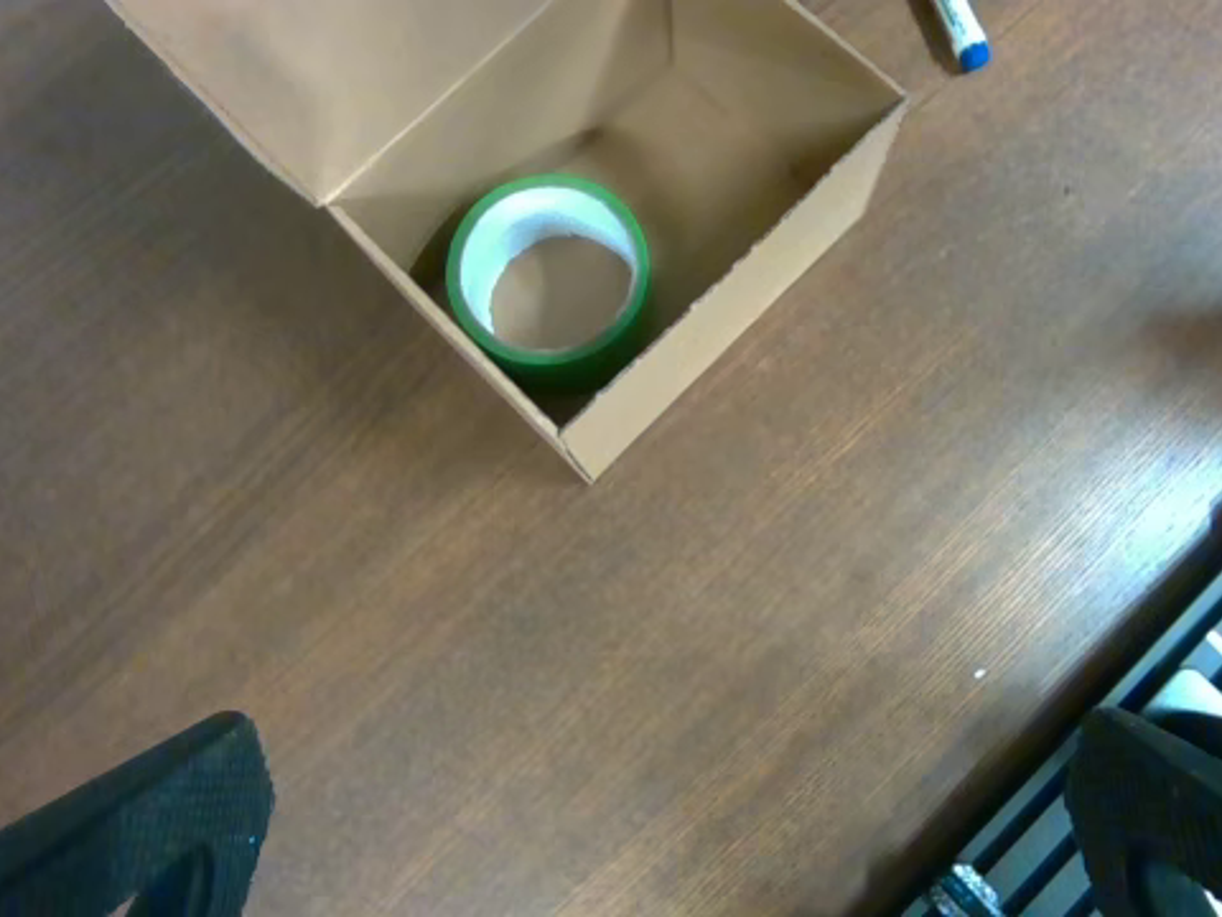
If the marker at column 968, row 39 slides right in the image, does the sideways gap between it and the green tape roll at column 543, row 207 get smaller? no
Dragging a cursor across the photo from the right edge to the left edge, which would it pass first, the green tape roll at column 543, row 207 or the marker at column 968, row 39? the marker
